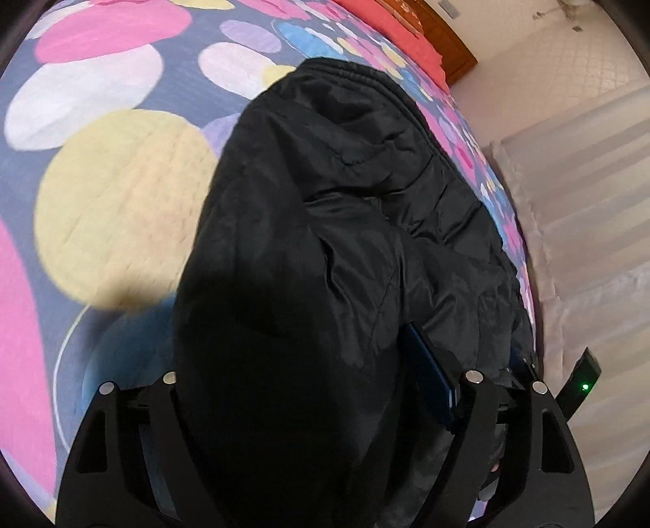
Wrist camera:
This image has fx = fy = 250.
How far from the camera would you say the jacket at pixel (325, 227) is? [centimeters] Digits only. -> 10.9
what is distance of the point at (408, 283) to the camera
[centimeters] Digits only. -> 12.0
